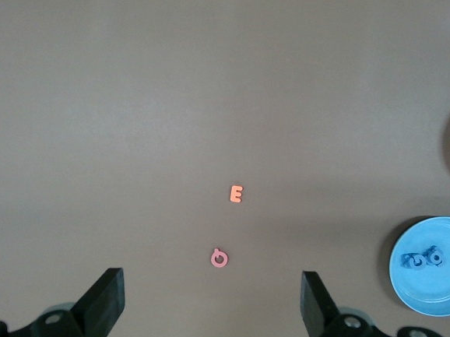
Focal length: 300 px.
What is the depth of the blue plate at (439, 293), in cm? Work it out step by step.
Real size ≈ 19.8 cm
Edge pixels: (433, 217), (433, 316)
Apparent size = 316 - 217 = 99 px
Distance = focal length · real size / apparent size = 300 · 19.8 / 99 = 60.0 cm
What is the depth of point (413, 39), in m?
0.576
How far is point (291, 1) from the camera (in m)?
0.574
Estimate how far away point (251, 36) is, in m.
0.578
